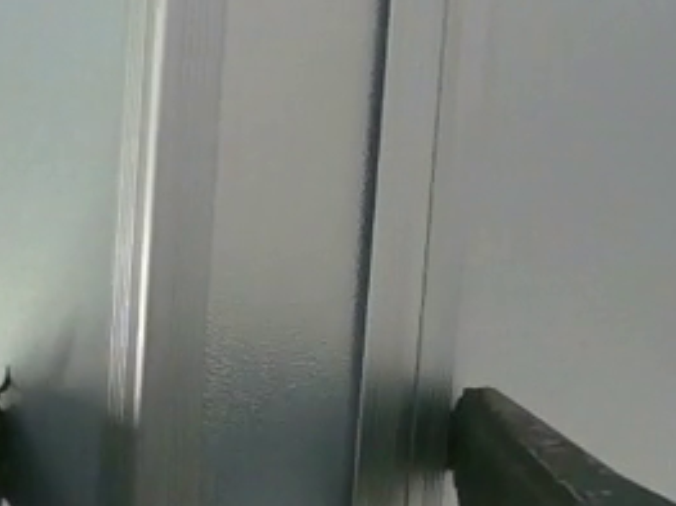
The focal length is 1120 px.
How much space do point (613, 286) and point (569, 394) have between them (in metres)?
0.018

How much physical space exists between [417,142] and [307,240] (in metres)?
0.020

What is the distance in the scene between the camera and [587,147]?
167 mm

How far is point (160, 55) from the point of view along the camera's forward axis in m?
0.115

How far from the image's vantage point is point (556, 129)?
16.2 centimetres

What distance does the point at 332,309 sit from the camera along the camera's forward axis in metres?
0.132

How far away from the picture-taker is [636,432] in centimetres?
18.3

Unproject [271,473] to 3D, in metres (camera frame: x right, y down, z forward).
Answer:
(-0.008, 0.026, 0.128)

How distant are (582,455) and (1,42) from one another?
0.088m

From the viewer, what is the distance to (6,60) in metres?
0.141

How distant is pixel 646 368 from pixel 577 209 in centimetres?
3.3

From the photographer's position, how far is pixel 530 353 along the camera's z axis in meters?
0.162

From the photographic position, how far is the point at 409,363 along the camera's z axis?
14.1cm

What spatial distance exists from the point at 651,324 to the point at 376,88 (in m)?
0.074

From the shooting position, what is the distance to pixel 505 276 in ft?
0.516

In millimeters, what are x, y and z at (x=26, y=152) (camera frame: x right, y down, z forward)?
(-39, -12, 136)

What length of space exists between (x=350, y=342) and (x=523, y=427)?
0.022 meters

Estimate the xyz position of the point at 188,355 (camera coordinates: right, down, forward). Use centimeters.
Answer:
(-1.6, 1.1, 12.0)
